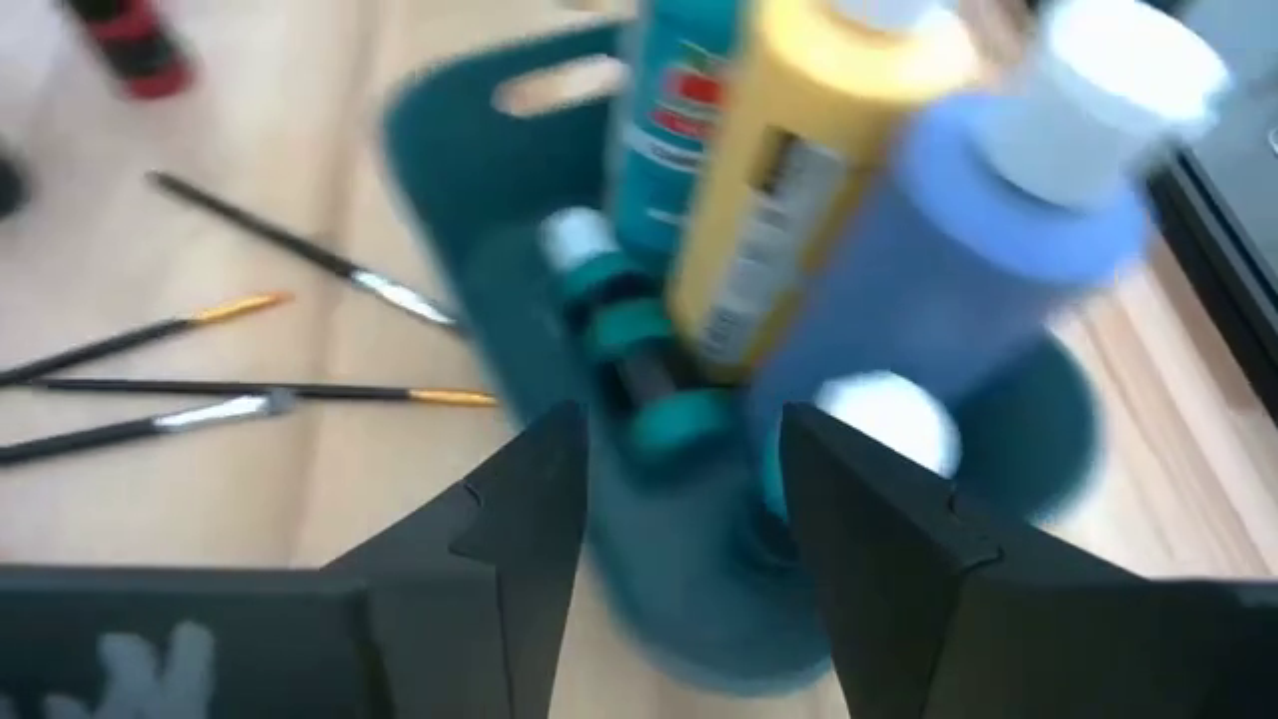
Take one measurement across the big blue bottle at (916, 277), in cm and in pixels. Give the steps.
Actual size: about 14.4 cm
Endpoints: (749, 412), (1205, 45)
Apparent size = sqrt((1205 - 749)^2 + (412 - 45)^2) = 585 px
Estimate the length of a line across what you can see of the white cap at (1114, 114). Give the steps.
Actual size: about 2.4 cm
Endpoints: (1028, 61), (1162, 143)
Apparent size = sqrt((1162 - 1028)^2 + (143 - 61)^2) = 157 px
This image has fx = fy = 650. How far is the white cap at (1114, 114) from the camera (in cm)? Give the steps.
Distance = focal length * actual size / apparent size = 650 * 2.4 / 157 = 9.9 cm
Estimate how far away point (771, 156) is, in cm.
15.6
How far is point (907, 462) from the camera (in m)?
0.082
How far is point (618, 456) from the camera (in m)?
0.233
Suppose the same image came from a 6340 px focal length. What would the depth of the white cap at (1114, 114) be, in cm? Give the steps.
Distance = focal length * actual size / apparent size = 6340 * 2.4 / 157 = 96.9 cm
